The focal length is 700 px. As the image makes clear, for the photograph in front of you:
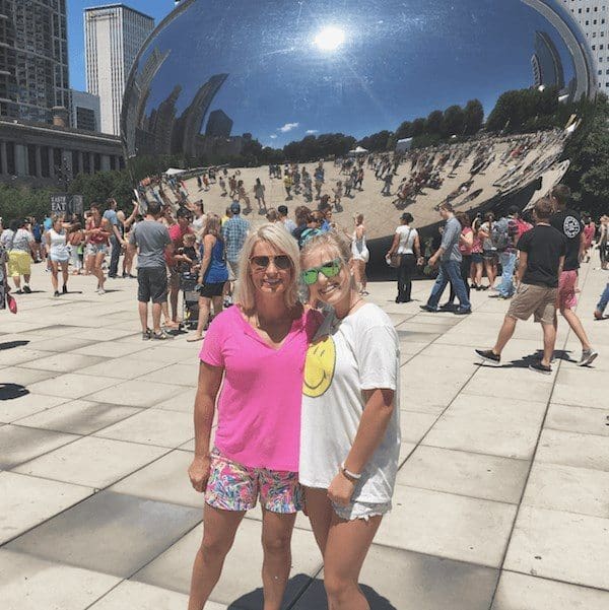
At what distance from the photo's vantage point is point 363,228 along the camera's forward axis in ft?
39.4

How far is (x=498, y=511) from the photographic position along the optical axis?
3828 mm

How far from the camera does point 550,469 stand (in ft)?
14.5

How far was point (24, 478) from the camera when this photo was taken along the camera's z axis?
4277mm

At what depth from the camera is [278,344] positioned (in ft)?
7.98

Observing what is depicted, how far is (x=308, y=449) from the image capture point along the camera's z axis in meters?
2.35

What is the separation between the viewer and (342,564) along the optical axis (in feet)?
7.45

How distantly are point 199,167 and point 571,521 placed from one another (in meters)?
9.67

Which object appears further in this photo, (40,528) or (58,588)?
(40,528)

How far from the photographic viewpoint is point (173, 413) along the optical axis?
5582mm

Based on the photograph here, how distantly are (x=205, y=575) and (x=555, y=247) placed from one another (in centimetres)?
523

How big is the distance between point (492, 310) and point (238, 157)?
4802mm

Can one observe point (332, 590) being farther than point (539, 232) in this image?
No

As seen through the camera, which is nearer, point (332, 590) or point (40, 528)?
point (332, 590)

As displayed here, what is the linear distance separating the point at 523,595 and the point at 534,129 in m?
11.0

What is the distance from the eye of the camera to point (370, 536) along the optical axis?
7.59 feet

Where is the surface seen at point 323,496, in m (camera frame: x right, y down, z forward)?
(0.06, 0.65, 2.37)

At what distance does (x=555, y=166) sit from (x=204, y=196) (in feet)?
24.0

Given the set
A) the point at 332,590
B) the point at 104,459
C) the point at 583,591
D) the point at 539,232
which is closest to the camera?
the point at 332,590

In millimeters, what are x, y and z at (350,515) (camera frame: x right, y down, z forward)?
(149, 679, 2266)

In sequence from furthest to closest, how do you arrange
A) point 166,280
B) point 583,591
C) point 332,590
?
point 166,280, point 583,591, point 332,590

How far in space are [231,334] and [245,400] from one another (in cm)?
23

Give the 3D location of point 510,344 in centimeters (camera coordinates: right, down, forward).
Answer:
(242, 47, 826)
